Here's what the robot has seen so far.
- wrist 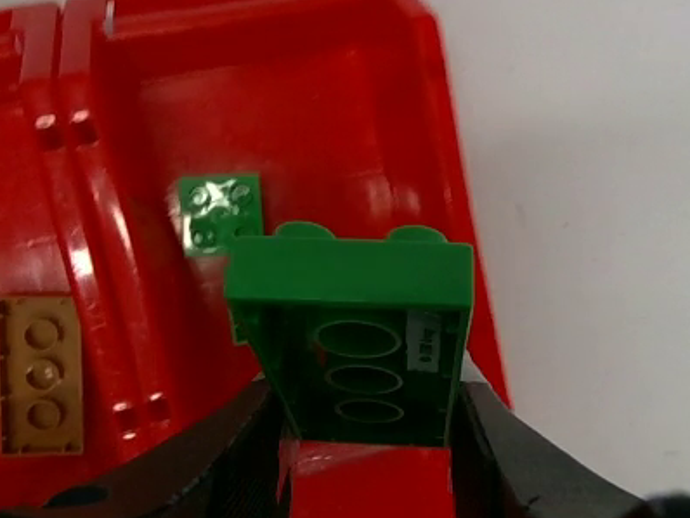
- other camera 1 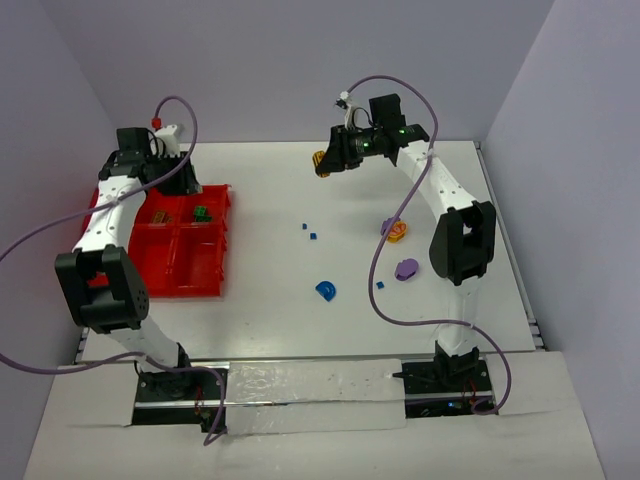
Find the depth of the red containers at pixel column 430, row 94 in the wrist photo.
The red containers at pixel column 430, row 94 in the wrist photo has a depth from the camera of 22.9 cm.
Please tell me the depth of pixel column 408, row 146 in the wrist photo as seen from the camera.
Looking through the camera, pixel column 408, row 146 in the wrist photo is about 26.2 cm away.
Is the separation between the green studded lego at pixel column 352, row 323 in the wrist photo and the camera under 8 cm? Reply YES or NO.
NO.
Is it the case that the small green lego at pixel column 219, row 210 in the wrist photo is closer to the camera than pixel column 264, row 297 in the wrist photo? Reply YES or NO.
NO.
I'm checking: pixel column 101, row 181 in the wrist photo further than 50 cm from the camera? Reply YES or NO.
NO.
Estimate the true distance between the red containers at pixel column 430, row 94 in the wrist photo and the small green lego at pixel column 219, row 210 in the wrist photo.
Going straight from the red containers at pixel column 430, row 94 in the wrist photo to the small green lego at pixel column 219, row 210 in the wrist photo covers 9.7 cm.
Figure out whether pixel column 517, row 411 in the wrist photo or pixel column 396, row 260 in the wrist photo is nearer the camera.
Between pixel column 396, row 260 in the wrist photo and pixel column 517, row 411 in the wrist photo, the one more in the foreground is pixel column 396, row 260 in the wrist photo.
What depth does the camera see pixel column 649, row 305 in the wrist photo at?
Relative to the camera, pixel column 649, row 305 in the wrist photo sits at a depth of 33.3 cm.
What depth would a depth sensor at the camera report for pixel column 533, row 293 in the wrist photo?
The range from the camera to pixel column 533, row 293 in the wrist photo is 32.3 cm.
